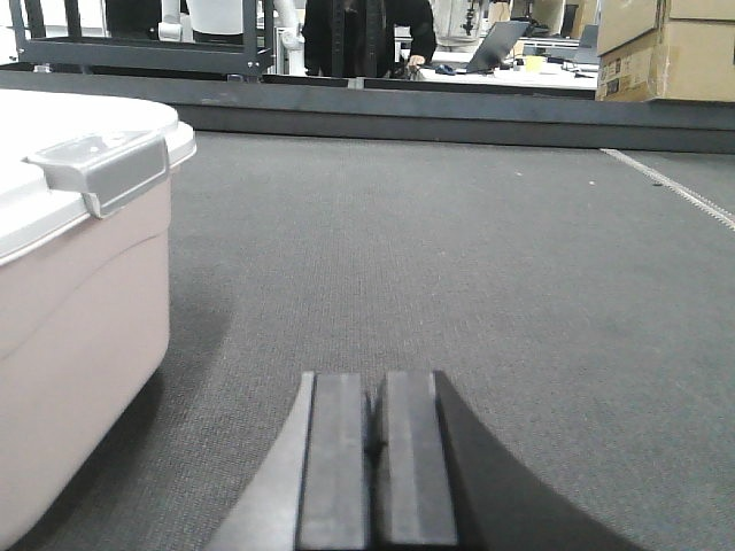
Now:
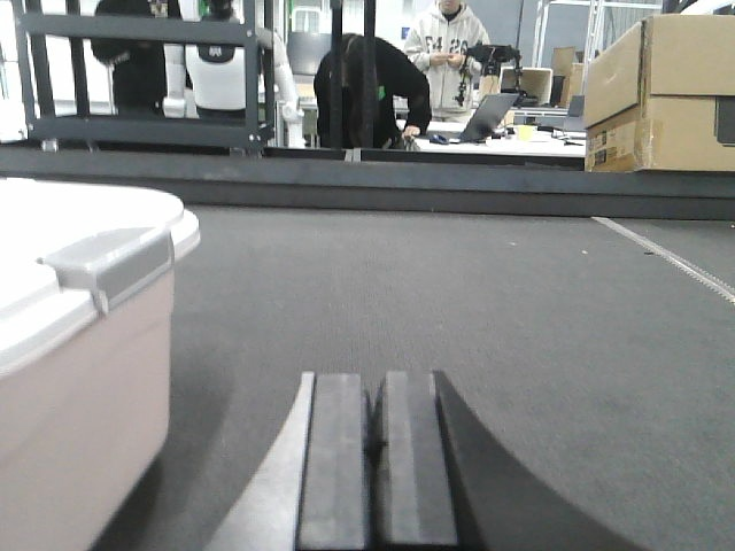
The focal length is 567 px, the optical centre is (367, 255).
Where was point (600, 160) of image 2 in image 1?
[612, 89]
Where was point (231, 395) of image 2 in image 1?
[231, 314]
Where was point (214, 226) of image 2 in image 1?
[212, 152]
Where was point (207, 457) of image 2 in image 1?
[208, 371]
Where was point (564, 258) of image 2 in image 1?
[570, 189]
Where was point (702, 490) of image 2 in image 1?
[700, 411]
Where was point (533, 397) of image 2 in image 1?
[534, 321]
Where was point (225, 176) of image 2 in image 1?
[223, 100]
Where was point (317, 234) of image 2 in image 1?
[318, 162]
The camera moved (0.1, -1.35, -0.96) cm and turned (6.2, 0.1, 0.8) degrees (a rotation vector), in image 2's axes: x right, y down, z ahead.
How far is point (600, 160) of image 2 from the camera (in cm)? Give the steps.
Match in image 1: (612, 89)
Lens distortion: small
Without the rotation = (612, 89) rotated by (-6.2, -0.1, -0.8) degrees = (603, 151)
Disparity in y = 151 − 160 = -9 px, too small to triangulate
Estimated depth ≈ 107.3 cm
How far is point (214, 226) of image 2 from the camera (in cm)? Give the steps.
Match in image 1: (212, 152)
Lens distortion: small
Without the rotation = (212, 152) rotated by (-6.2, -0.1, -0.8) degrees = (212, 217)
Disparity in y = 217 − 226 = -9 px, too small to triangulate
Estimated depth ≈ 85.2 cm
